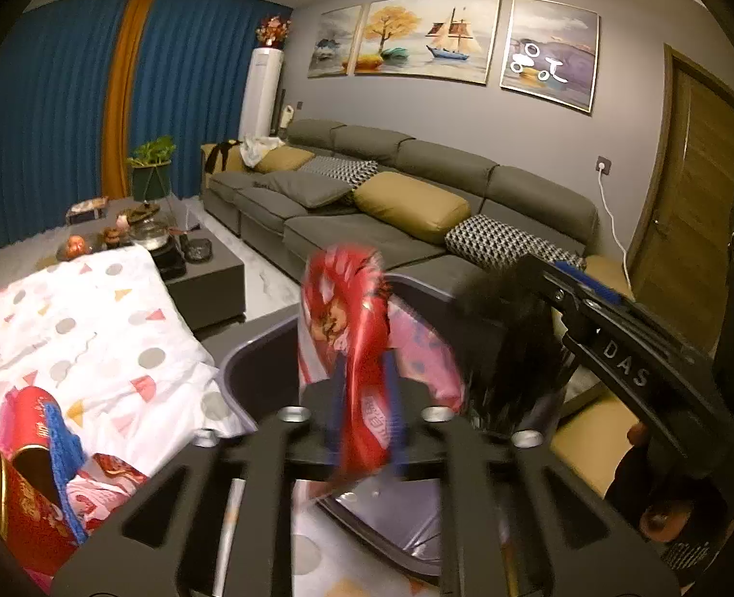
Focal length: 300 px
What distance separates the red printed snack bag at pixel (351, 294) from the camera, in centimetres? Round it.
13
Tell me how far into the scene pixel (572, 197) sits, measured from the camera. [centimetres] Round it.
120
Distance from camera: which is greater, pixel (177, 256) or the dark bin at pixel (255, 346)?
pixel (177, 256)
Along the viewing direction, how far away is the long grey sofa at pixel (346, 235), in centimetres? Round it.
130
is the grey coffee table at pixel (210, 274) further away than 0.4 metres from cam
yes
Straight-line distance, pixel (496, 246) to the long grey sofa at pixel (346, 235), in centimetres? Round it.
67
